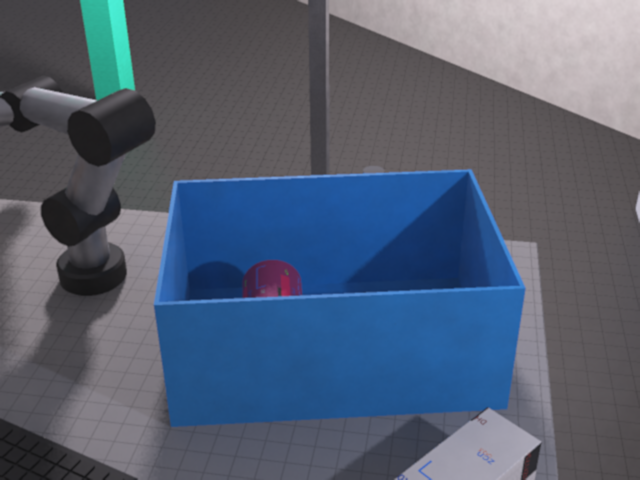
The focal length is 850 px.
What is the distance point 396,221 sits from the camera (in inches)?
44.14

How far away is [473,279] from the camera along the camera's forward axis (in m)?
1.086

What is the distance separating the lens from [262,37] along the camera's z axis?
4.509 meters

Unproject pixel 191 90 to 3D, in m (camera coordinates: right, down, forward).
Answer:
(-0.592, -0.689, 3.911)

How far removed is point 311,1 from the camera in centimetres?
257.0

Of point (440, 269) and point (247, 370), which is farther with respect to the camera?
point (440, 269)

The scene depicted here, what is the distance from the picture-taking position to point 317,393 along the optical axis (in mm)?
933

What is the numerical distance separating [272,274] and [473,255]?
10.29 inches

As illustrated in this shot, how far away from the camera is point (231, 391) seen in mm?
923

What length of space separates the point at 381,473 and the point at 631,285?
6.340 ft

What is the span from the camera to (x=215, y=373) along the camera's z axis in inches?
35.74

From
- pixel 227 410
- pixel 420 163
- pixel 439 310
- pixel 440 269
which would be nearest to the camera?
pixel 439 310

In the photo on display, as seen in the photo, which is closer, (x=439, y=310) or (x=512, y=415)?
(x=439, y=310)

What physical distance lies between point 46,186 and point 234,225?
224.5 cm

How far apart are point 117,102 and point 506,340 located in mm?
521

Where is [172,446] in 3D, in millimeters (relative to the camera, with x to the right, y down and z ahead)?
(-160, 224, 921)

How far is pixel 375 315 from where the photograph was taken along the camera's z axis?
88.0cm

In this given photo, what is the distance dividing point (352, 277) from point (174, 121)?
2.611m

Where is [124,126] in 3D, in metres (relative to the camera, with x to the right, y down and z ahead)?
(-0.227, -0.132, 0.987)

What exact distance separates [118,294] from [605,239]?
81.30 inches

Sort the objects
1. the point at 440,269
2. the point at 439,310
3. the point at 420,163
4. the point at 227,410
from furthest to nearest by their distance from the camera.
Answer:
1. the point at 420,163
2. the point at 440,269
3. the point at 227,410
4. the point at 439,310

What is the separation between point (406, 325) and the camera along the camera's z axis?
0.890 metres
